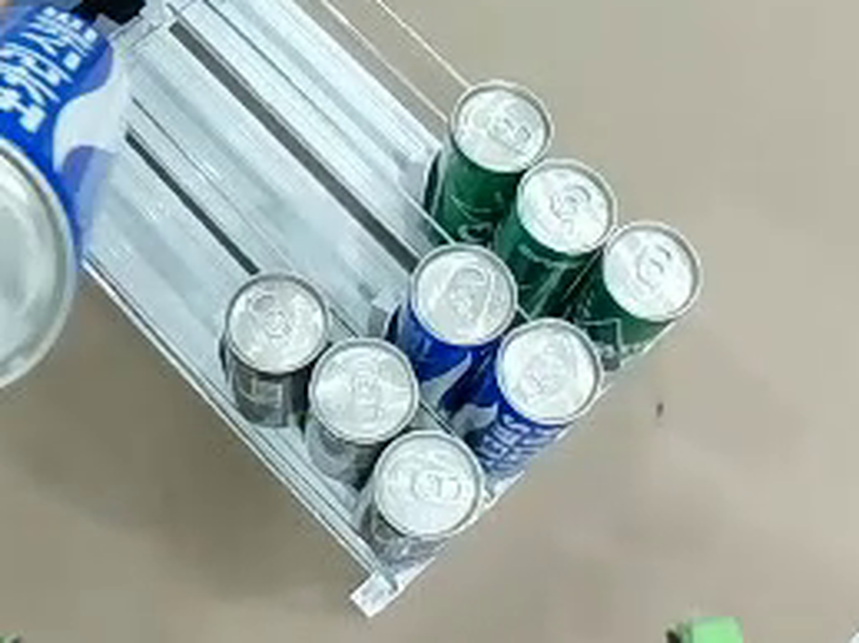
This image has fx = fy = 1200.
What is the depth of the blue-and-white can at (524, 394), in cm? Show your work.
Actual size ≈ 4.6 cm
Edge pixels: (492, 362), (562, 432)
Size in pixels = √((562 − 492)² + (432 − 362)²) = 99 px
Distance = focal length × actual size ÷ size in pixels = 1200 × 4.6 ÷ 99 = 55.8 cm
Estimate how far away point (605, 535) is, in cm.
67.4
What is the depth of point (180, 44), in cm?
75.5
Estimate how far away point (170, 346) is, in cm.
68.5
